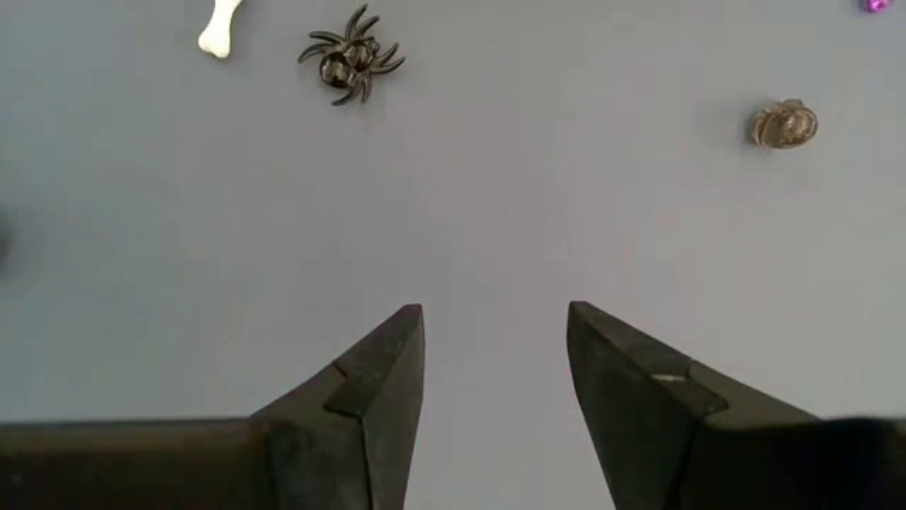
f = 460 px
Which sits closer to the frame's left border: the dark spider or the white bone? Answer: The white bone
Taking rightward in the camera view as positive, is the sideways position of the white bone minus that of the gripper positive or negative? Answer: Negative
